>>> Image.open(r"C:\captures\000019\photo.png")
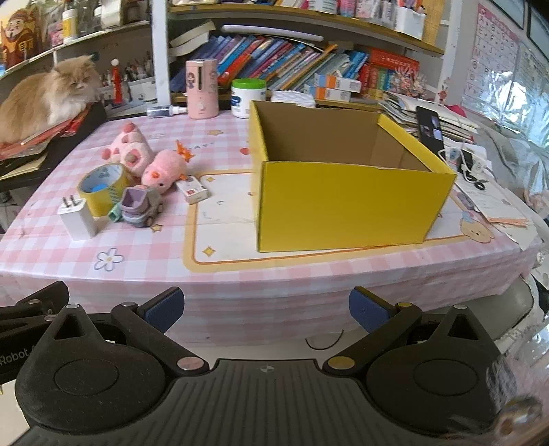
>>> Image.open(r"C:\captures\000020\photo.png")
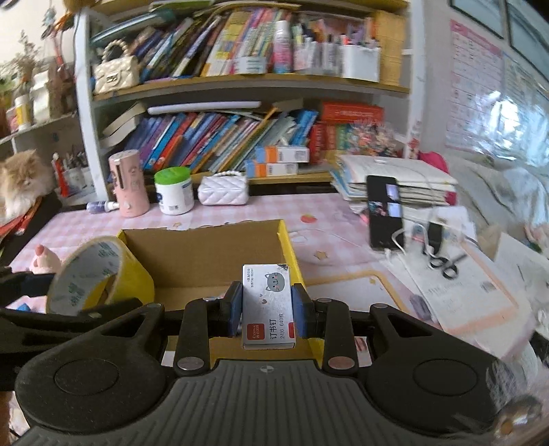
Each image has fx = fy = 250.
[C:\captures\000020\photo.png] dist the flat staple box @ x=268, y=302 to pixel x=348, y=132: 28.2 inches
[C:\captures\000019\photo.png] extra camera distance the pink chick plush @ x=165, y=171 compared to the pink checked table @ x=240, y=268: 2.7 inches
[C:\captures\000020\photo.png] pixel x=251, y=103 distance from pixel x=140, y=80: 12.8 inches
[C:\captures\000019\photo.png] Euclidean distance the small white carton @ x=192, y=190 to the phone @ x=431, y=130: 23.8 inches
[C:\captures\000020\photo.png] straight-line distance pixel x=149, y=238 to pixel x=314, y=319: 12.5 inches
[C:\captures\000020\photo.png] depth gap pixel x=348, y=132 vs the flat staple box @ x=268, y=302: 23.1 inches
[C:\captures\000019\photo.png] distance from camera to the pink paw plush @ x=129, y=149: 14.5 inches
